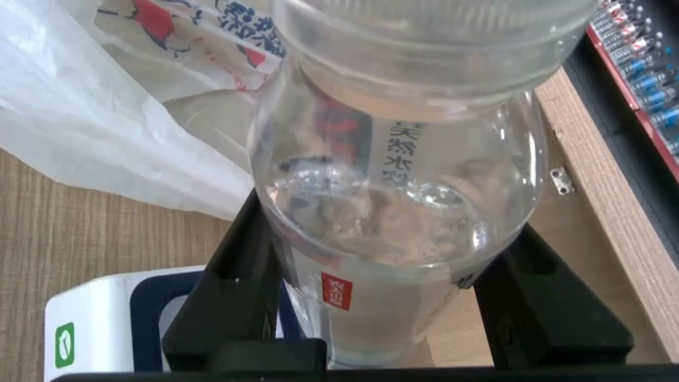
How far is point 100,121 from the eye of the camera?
15.3 centimetres

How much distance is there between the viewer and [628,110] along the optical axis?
57.83 inches

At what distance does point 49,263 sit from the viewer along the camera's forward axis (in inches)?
7.07

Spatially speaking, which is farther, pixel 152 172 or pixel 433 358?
pixel 433 358

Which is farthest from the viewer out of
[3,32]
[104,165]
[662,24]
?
[662,24]

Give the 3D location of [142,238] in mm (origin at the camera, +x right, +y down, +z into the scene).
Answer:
(-126, 32, 221)

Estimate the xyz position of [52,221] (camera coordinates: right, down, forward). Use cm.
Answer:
(-15.8, 1.8, 18.8)

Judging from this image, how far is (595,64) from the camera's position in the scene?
157.2 cm

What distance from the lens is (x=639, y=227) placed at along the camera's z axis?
0.238m

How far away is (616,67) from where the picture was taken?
57.34 inches

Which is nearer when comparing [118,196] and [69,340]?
[69,340]

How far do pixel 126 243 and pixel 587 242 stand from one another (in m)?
0.336

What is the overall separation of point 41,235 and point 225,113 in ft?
0.587

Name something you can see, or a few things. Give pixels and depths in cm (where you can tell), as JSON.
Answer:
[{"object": "scanner", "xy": [107, 325], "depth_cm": 14.6}, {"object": "bottle", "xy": [397, 181]}, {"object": "bag", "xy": [117, 96], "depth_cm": 15.9}]

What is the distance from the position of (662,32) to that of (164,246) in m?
1.959

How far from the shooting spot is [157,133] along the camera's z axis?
169 mm

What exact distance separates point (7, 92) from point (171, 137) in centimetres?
6.5

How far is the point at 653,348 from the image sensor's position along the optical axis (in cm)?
23.2
